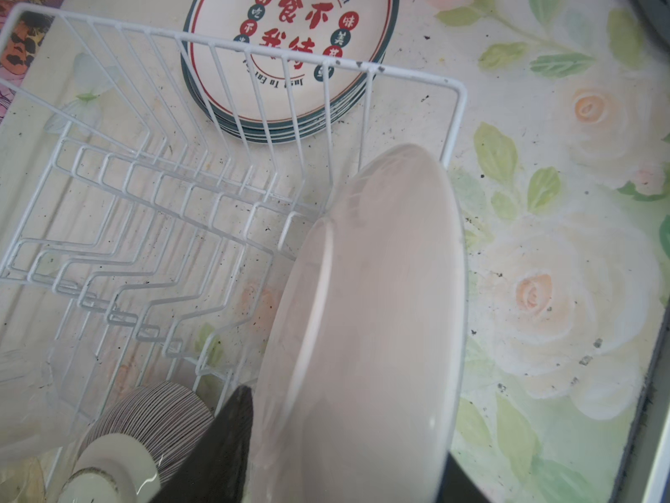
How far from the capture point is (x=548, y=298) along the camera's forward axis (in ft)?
0.74

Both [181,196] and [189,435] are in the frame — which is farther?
[181,196]

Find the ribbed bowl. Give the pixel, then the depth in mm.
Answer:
[153, 418], 197 mm

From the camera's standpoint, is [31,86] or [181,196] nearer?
[181,196]

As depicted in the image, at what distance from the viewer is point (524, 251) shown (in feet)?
0.76

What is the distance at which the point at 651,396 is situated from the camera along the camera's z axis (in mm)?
211

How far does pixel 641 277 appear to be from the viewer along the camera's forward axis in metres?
0.22

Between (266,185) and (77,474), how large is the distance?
0.23m

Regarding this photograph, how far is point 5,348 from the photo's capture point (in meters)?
0.29

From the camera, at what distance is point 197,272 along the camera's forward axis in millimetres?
269

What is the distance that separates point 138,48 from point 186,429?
385 millimetres

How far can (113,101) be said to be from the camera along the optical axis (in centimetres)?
31.2

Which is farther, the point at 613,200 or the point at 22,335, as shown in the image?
the point at 22,335

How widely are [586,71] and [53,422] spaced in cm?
50.1

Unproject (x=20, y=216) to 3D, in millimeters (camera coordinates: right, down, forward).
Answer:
(-369, -38, 309)

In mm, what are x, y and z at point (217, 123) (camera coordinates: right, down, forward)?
(-107, -108, 246)

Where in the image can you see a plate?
(362, 305)

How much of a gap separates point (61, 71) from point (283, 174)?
1.093ft

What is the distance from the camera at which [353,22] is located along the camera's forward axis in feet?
0.83
